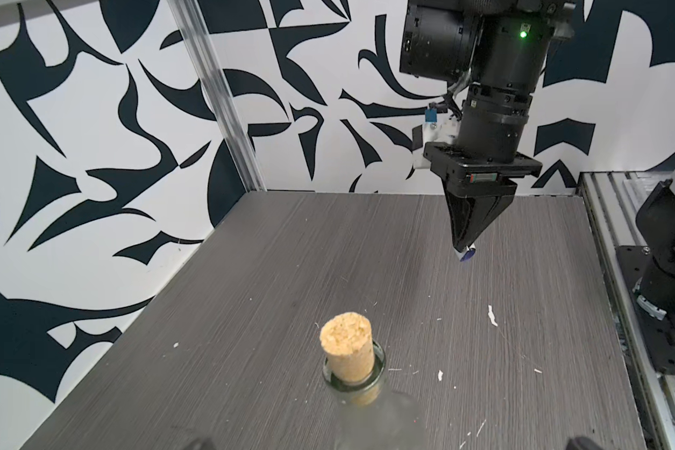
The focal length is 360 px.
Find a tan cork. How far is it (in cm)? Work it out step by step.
Location: (347, 343)
Edges: (324, 350), (372, 346)
Apparent size = sqrt((372 - 324)**2 + (350 - 346)**2) = 48 px
Physical size ~ 1.9 cm
Distance = focal length * physical size / apparent size = 360 * 1.9 / 48 = 14.2 cm
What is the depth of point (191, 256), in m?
0.70
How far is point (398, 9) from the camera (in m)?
0.60
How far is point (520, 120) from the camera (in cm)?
30.2
